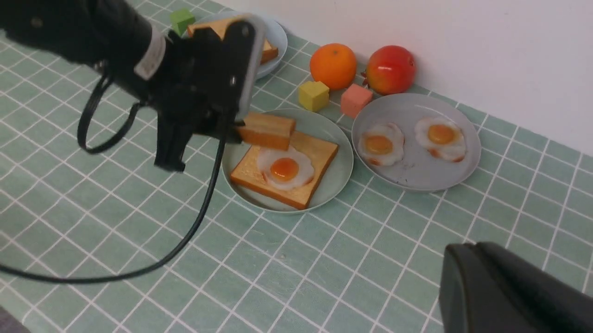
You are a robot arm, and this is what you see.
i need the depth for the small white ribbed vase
I'd need a view that shows the small white ribbed vase, and this one doesn't.

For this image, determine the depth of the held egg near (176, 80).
I don't see a held egg.

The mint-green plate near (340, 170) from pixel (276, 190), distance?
Measured point to point, the mint-green plate near (340, 170) and pixel (276, 190) are 9.9 cm apart.

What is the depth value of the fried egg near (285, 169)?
From the viewpoint of this photo, the fried egg near (285, 169) is 57.1 cm away.

